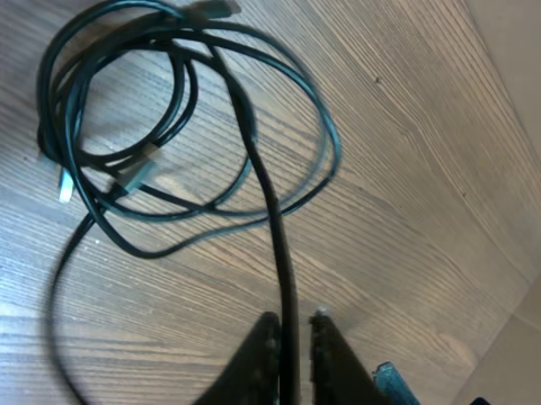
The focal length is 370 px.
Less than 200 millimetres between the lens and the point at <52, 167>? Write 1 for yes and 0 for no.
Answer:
0
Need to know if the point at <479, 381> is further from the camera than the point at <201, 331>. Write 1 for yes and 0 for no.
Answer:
1
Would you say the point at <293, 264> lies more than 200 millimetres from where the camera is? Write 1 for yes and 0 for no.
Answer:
1
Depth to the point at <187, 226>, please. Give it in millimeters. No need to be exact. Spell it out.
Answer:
three hundred seventy-seven millimetres
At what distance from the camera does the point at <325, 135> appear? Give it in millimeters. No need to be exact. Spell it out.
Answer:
four hundred thirteen millimetres
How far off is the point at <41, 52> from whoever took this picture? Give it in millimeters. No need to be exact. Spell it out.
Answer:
two hundred seventy-eight millimetres
